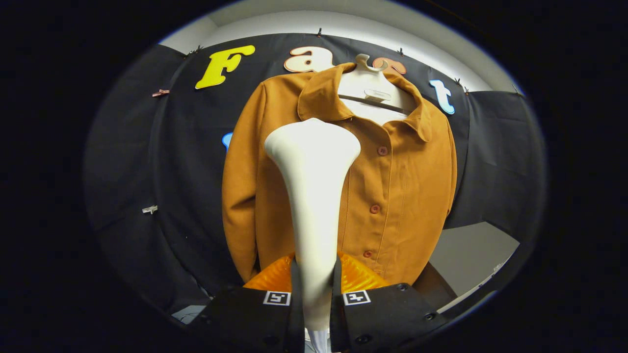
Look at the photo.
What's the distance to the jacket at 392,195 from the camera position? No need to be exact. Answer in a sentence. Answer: The jacket at 392,195 lies at roughly 9 inches from the camera.
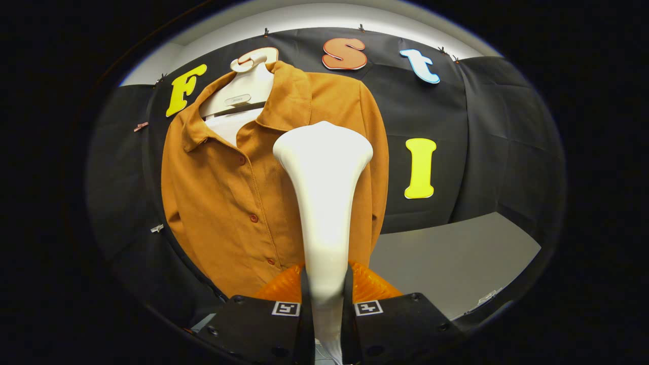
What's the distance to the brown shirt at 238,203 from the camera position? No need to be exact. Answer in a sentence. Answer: The brown shirt at 238,203 lies at roughly 9 inches from the camera.
